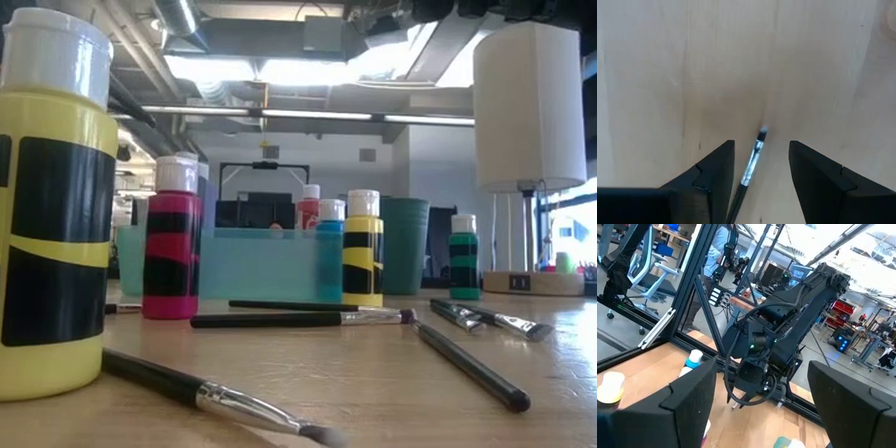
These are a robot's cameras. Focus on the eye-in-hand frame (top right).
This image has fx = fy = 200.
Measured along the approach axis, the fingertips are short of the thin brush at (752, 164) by 9 mm.
